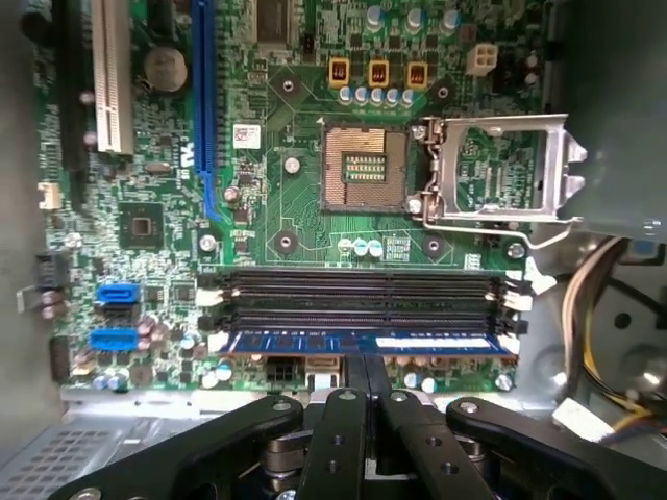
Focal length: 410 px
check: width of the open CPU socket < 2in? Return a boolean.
true
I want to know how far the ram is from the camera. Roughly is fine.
about 8in
